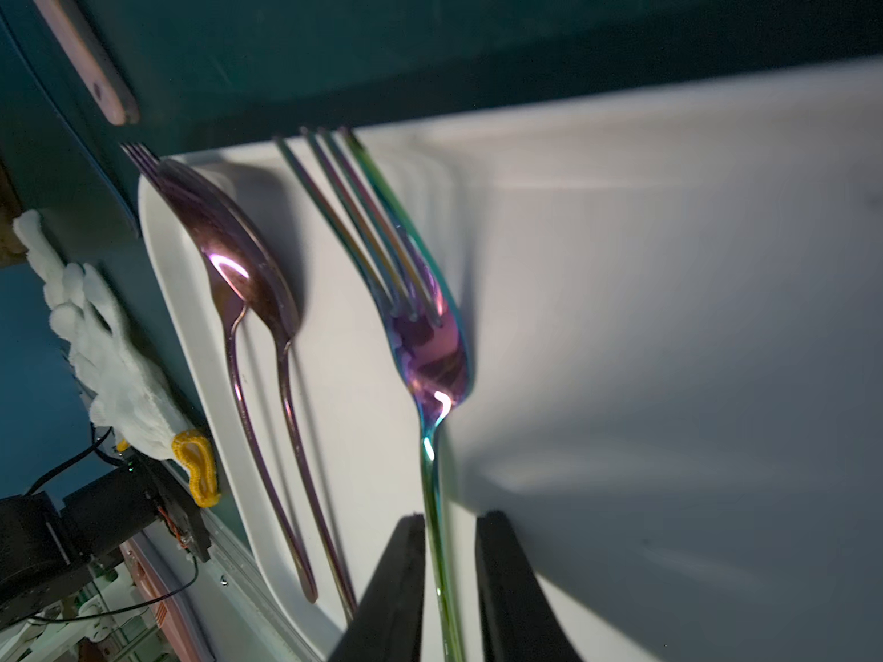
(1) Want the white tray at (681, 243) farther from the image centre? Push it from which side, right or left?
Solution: Left.
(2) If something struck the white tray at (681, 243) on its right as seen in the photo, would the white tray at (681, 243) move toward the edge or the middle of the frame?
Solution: The middle.
